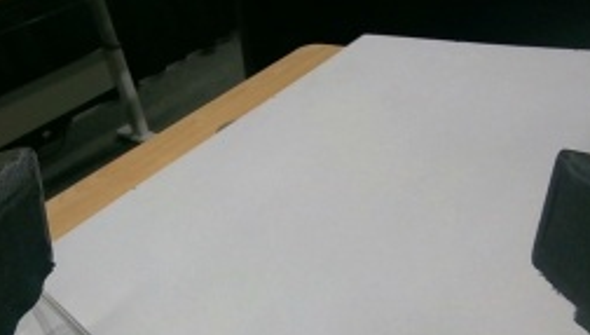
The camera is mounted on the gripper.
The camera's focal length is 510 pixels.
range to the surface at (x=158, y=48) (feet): 8
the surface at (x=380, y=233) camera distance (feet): 1
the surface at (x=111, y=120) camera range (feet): 7
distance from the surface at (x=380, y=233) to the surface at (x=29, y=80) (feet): 6
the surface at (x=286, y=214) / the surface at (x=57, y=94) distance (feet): 5
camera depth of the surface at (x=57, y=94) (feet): 6
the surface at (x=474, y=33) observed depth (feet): 4
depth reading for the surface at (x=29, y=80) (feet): 6
